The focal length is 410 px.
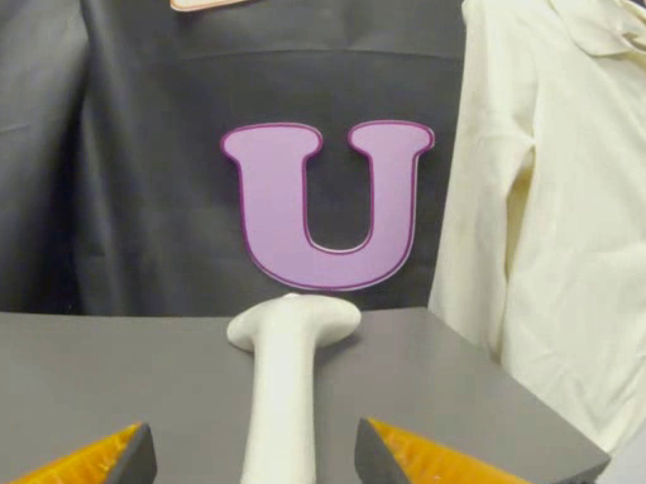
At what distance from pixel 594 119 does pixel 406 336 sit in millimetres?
289

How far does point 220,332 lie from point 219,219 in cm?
30.8

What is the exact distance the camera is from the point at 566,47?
0.959ft

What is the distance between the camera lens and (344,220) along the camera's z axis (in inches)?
25.59

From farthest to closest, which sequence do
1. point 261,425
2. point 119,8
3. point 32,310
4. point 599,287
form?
point 119,8 > point 32,310 > point 599,287 > point 261,425

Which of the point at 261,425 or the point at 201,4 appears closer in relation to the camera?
the point at 261,425

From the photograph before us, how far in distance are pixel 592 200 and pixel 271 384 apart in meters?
0.297

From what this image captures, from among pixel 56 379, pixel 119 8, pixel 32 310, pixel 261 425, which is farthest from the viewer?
pixel 119 8

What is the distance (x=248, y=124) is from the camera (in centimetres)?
60.7

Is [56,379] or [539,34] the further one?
[539,34]

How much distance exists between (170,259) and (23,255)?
0.245 metres

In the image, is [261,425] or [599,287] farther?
[599,287]

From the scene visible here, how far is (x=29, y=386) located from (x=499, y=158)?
41.3 cm

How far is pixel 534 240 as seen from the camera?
29.3 cm

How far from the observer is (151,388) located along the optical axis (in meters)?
0.265

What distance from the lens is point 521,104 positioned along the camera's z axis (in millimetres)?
288

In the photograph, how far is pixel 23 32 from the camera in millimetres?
416

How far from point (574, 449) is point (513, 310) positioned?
0.480 feet

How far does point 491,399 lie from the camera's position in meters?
0.243

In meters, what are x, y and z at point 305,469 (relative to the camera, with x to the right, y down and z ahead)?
(-0.004, 0.105, 0.143)

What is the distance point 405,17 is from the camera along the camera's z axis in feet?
1.913

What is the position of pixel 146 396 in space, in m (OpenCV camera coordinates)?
(-0.122, 0.125, 0.253)

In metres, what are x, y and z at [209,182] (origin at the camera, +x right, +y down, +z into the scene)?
(-0.178, -0.110, 0.633)
